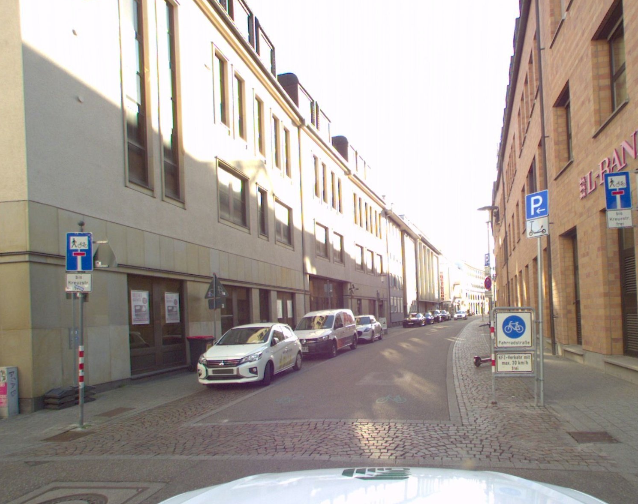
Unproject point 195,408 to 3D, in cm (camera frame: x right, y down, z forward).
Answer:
(-229, 292, 786)

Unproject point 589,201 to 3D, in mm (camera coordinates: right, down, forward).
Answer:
(6327, -1181, 9245)

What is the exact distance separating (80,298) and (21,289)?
0.96 metres

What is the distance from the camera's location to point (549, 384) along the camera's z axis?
7.65 metres

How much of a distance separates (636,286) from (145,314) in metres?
11.4

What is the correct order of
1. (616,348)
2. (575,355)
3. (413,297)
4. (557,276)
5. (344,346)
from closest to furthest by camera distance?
(616,348)
(575,355)
(557,276)
(344,346)
(413,297)

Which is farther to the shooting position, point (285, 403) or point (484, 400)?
point (285, 403)

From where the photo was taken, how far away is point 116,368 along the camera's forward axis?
10236 millimetres

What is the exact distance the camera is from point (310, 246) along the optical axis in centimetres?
2412

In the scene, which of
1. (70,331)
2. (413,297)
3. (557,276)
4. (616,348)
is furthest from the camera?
(413,297)

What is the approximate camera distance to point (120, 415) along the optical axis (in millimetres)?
7794

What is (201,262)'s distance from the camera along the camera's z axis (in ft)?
45.9

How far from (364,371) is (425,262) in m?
55.8

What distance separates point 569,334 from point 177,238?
1179cm

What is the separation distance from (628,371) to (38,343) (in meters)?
11.4

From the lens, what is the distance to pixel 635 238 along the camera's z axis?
7.00 metres

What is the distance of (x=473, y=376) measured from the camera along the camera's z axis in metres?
9.08

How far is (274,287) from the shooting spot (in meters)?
19.1

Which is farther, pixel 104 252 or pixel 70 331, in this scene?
pixel 70 331

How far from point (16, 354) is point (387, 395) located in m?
7.08

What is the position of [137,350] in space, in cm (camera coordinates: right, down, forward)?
(-461, 255, 1114)

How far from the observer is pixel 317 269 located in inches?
973

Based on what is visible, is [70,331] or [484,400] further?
[70,331]
